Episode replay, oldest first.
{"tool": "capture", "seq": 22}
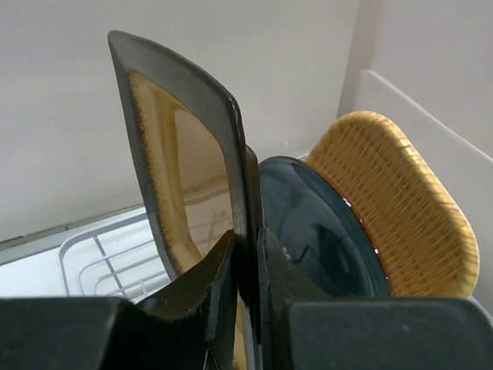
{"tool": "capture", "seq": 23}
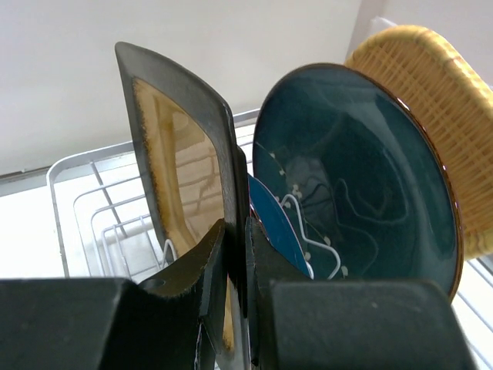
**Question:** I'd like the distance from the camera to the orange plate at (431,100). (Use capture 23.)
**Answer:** approximately 0.233 m

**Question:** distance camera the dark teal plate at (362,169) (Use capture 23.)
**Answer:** approximately 0.203 m

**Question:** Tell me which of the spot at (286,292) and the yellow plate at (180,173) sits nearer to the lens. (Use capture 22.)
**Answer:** the spot at (286,292)

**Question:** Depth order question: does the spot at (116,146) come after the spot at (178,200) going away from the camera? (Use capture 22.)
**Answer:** yep

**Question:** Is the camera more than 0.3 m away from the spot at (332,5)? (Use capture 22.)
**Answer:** yep

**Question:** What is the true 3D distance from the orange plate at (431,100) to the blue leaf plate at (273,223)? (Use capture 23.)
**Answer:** approximately 0.156 m

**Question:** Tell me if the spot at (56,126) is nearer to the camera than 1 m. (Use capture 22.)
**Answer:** yep

